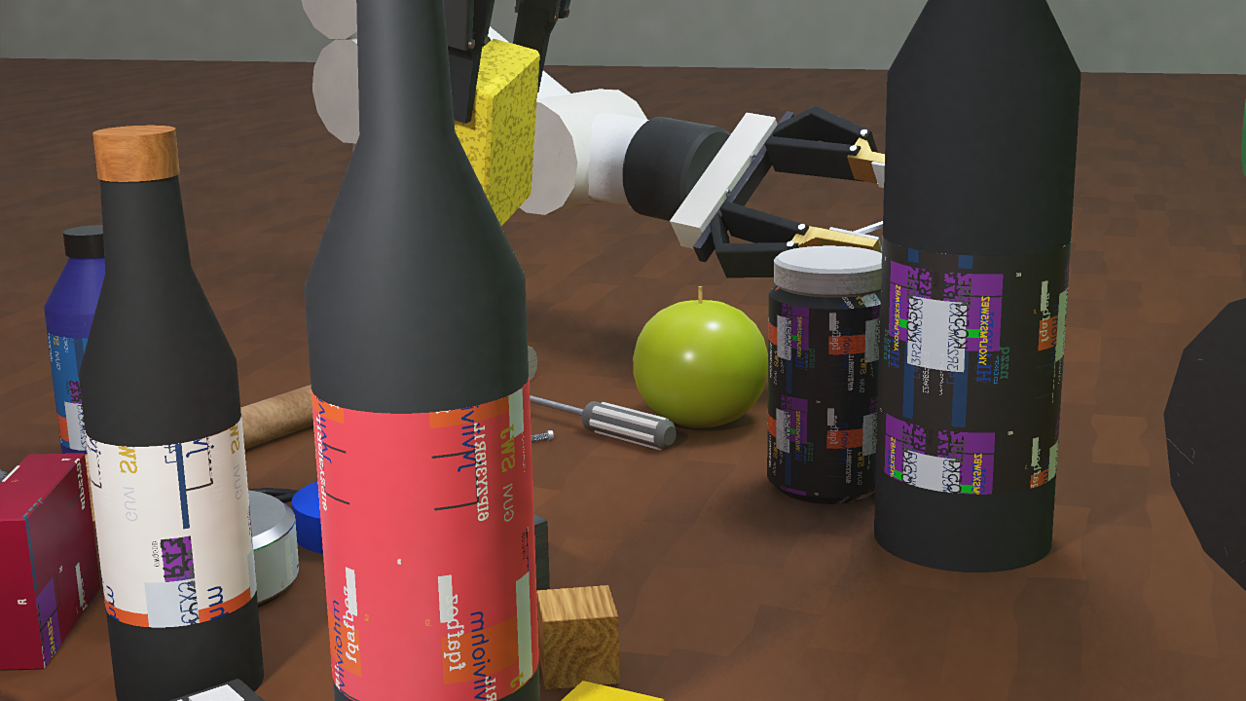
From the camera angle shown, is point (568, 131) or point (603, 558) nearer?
point (603, 558)

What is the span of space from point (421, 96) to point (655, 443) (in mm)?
439

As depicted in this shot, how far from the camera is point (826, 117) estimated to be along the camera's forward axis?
1037 mm

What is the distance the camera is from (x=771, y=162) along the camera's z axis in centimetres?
105.3

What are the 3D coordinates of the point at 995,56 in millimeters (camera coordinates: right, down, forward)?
(164, -129, 686)

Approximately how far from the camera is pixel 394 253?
1.658 ft

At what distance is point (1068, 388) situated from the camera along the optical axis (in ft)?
3.37

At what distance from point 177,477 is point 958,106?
36.8 centimetres

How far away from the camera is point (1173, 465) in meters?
0.43

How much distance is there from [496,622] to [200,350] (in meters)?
0.16

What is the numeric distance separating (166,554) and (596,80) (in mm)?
2411

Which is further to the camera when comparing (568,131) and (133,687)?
(568,131)

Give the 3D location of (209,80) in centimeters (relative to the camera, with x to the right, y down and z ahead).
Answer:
(-81.1, -53.0, 306.1)

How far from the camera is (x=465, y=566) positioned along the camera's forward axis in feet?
1.74

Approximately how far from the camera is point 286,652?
2.223ft

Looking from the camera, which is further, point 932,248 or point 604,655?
point 932,248

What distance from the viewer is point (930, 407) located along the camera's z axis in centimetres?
73.3
